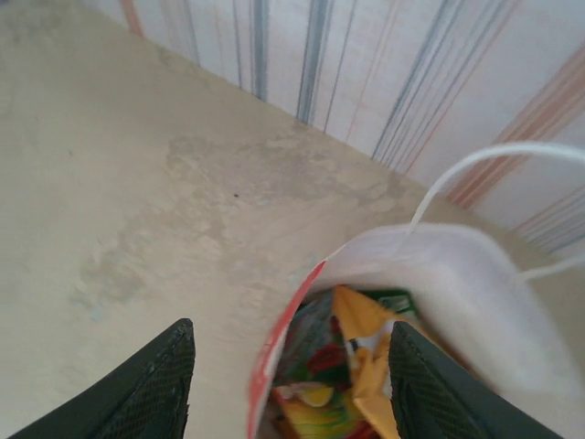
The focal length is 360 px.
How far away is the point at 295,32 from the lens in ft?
1.48

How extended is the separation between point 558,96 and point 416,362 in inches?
14.91

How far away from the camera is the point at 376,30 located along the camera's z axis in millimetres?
391

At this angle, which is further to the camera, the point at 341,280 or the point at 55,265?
the point at 55,265

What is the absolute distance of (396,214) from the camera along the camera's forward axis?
521 mm

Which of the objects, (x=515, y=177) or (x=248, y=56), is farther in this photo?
(x=248, y=56)

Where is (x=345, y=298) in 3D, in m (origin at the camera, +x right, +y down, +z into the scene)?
(0.048, 0.070, 0.312)

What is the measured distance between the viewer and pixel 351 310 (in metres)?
0.30

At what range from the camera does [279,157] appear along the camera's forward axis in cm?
55.1

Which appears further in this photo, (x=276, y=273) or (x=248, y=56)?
(x=248, y=56)

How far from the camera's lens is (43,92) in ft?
1.90

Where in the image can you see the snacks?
[347,366]

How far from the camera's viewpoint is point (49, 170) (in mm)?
521

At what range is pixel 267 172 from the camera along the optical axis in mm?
539

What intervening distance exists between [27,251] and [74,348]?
5.87 inches

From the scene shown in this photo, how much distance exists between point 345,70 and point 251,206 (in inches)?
8.65

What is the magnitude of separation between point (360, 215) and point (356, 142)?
11.8cm

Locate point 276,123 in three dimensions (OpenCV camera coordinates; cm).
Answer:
(-2.2, -15.0, 57.7)
